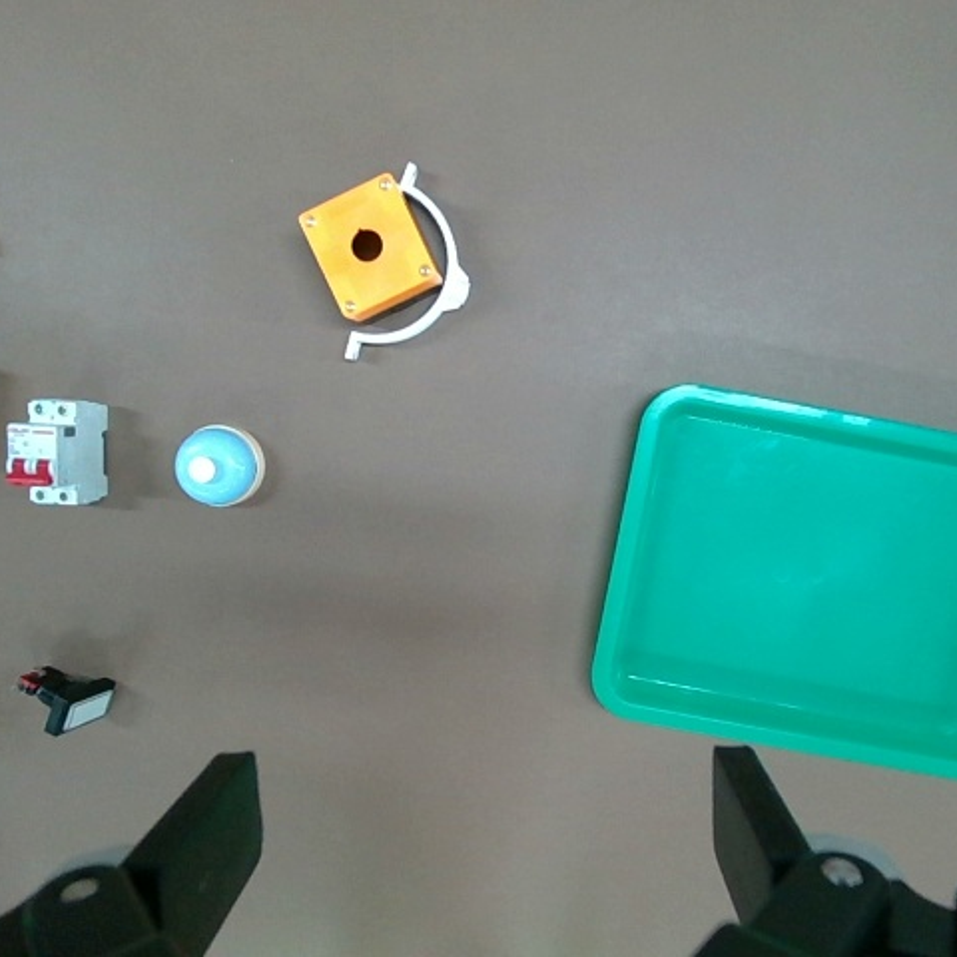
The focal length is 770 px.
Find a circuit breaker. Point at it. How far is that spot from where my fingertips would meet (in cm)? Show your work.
Where the fingertips would meet: at (486, 762), depth: about 16.4 cm
Circuit breaker: at (56, 457), depth: about 54.3 cm
Ahead = object depth - fingertip depth = 54.3 - 16.4 = 37.9 cm
Right of the fingertips: about -33.0 cm
Down from the fingertips: about -7.7 cm
Straight-line distance = sqrt(ahead^2 + right^2 + down^2) = sqrt(37.9^2 + (-33.0)^2 + (-7.7)^2) = 50.8 cm
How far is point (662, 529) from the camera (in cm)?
60.4
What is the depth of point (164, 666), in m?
0.625
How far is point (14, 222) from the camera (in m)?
0.588
